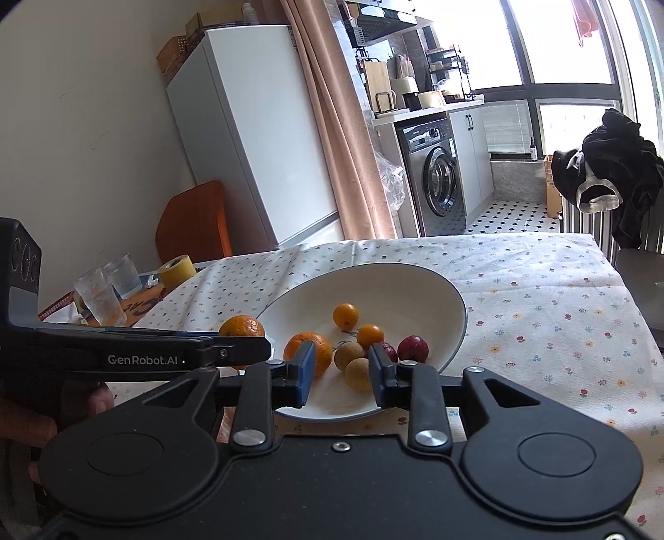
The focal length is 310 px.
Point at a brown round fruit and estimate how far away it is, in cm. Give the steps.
Pixel: (349, 351)
Edges: (335, 363), (359, 344)
Apparent size = √((359 − 335)² + (363 − 344)²) = 31 px
Actual size ≈ 2.6 cm
Depth = focal length × actual size / apparent size = 310 × 2.6 / 31 = 26.0 cm
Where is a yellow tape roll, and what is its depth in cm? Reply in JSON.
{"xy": [176, 271], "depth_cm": 56.8}
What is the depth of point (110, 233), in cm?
108.0
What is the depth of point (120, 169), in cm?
106.4
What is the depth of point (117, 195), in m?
1.08
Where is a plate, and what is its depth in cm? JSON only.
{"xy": [404, 298], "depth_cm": 30.8}
